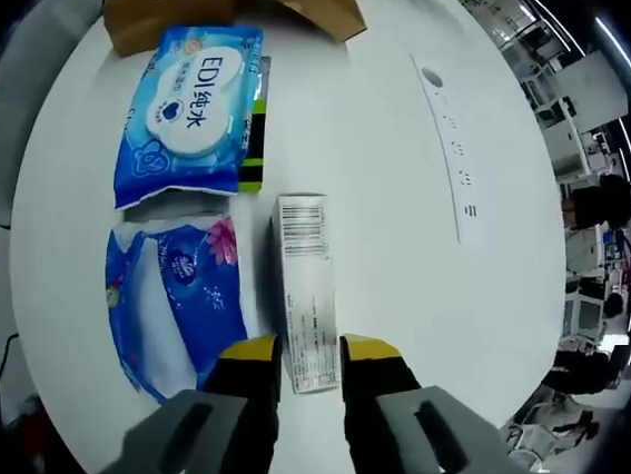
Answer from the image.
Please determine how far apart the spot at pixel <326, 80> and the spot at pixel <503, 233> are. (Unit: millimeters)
320 millimeters
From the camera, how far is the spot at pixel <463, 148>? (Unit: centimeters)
25.9 centimeters
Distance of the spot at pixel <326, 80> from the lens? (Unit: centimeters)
21.2 centimeters
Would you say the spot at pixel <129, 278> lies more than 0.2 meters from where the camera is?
no
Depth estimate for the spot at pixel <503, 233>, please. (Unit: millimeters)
268 millimeters
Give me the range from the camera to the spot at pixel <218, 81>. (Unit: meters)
0.142 meters
